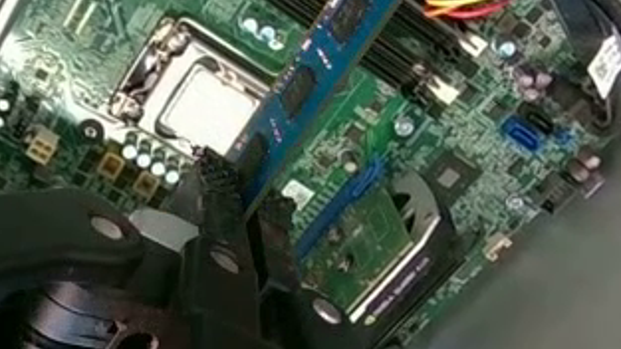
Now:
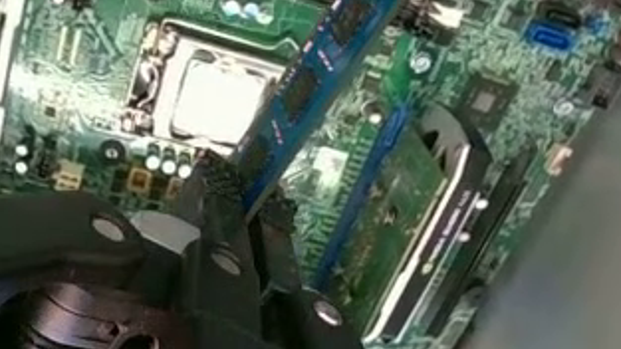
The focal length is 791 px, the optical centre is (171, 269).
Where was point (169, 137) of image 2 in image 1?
[152, 132]
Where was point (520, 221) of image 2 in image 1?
[449, 294]
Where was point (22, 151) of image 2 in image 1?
[3, 106]
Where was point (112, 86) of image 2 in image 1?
[111, 66]
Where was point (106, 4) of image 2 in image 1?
out of view
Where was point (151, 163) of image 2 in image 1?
[128, 152]
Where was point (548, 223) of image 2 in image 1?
[473, 302]
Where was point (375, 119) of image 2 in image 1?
[350, 168]
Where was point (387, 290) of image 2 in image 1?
hidden
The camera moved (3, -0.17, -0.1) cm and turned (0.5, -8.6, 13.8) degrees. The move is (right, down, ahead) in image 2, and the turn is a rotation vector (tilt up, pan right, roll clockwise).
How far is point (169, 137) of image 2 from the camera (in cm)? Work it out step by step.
In image 1: (152, 132)
Lens distortion: small
Corrected for the turn = (152, 132) rotated by (-0.5, 8.6, -13.8) degrees = (238, 133)
Disparity in x = 238 - 169 = 69 px
Pixels from centre = 238 - 171 = 67 px
Depth = (focal length · move right - pixels from centre · move ahead) / disparity = (791 · 3 - 67 · (-0.1)) / 69 = (2373 - (-6.7)) / 69 = 2379.7 / 69 = 34.5 cm
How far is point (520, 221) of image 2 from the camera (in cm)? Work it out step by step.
In image 1: (449, 294)
Lens distortion: small
Corrected for the turn = (449, 294) rotated by (-0.5, 8.6, -13.8) degrees = (588, 216)
Disparity in x = 588 - 520 = 68 px
Pixels from centre = 588 - 171 = 417 px
Depth = (focal length · move right - pixels from centre · move ahead) / disparity = (791 · 3 - 417 · (-0.1)) / 68 = (2373 - (-41.7)) / 68 = 2414.7 / 68 = 35.5 cm
